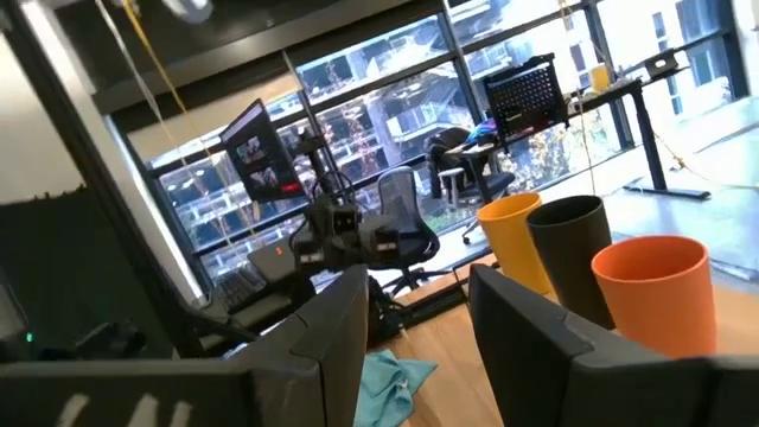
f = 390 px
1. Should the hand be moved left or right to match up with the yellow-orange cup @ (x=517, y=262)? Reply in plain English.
Relative to the gripper, the yellow-orange cup @ (x=517, y=262) is on the right.
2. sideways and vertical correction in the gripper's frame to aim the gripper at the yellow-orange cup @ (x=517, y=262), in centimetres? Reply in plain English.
Aligning the claw with the yellow-orange cup @ (x=517, y=262) in gripper coordinates takes 15.6 cm to the right and 17.4 cm down.
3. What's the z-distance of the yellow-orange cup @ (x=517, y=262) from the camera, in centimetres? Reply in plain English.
Along the camera's viewing axis, the yellow-orange cup @ (x=517, y=262) is 49.2 cm out.
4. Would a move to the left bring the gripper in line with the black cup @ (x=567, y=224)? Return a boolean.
False
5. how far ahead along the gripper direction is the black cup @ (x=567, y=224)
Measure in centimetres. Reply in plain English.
The forward offset of the black cup @ (x=567, y=224) from the gripper's fingertips along the gripper's axis is 24.6 cm.
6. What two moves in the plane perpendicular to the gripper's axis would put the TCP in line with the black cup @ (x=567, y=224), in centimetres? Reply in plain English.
In the gripper's own frame, pointing the fingers straight at the black cup @ (x=567, y=224) calls for a shift of 16.2 cm to the right and 8.2 cm down.
